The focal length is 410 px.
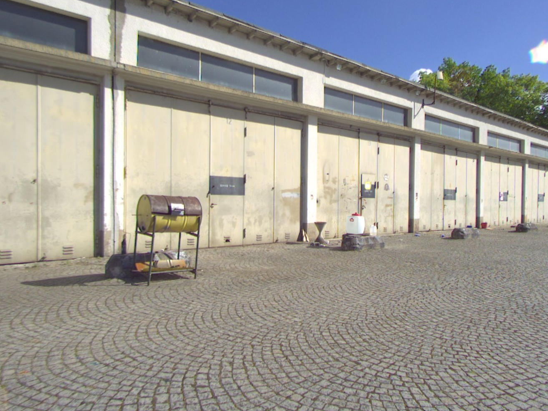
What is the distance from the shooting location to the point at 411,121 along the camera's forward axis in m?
16.3

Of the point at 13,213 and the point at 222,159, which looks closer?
the point at 13,213

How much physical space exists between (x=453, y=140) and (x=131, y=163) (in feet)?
47.5

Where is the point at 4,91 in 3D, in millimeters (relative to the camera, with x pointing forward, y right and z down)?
(7652, -4963, -2024)

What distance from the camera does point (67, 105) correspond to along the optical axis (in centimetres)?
839

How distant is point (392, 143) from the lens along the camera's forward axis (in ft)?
51.4

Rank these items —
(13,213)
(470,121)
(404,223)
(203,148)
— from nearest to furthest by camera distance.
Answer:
1. (13,213)
2. (203,148)
3. (404,223)
4. (470,121)

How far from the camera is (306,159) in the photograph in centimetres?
1266

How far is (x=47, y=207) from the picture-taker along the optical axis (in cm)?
818

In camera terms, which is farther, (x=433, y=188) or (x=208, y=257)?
(x=433, y=188)

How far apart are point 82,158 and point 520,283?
338 inches

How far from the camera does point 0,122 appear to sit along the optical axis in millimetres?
7626

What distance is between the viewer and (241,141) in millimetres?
11141

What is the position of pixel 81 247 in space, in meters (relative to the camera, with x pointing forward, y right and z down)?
(8.60, -3.98, 0.84)

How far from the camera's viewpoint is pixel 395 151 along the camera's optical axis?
15748mm

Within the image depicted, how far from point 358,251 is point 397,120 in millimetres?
8224

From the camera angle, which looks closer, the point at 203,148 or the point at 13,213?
the point at 13,213

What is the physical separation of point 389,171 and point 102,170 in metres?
10.5

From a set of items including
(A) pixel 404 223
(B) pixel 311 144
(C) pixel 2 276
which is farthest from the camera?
(A) pixel 404 223

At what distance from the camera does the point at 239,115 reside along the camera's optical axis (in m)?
11.1

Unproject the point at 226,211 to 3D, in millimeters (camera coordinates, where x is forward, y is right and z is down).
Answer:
(10876, -1237, 151)

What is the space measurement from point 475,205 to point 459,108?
4.66 m

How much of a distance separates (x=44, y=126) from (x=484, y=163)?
19.2m
